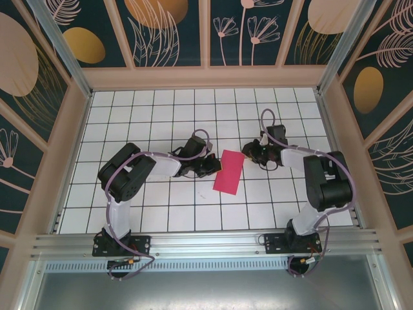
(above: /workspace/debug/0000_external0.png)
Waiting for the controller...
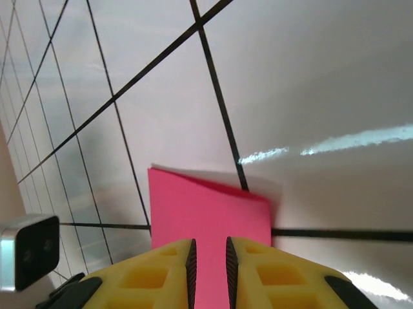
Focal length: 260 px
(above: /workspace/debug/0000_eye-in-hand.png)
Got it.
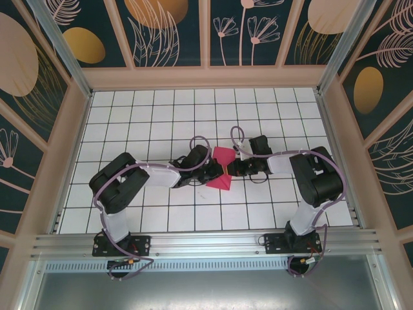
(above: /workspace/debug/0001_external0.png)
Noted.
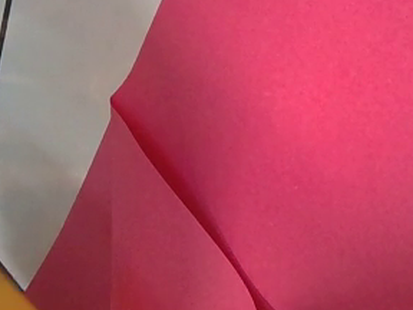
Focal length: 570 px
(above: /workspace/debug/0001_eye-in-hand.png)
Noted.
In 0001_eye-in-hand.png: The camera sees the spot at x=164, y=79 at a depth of 12.0 cm.
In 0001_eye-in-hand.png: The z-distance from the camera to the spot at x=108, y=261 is 13.1 cm.
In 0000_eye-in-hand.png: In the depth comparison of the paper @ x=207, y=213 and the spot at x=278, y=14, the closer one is the spot at x=278, y=14.
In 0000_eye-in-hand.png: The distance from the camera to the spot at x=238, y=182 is 12.0 cm.
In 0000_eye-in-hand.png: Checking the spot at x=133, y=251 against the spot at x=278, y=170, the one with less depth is the spot at x=278, y=170.
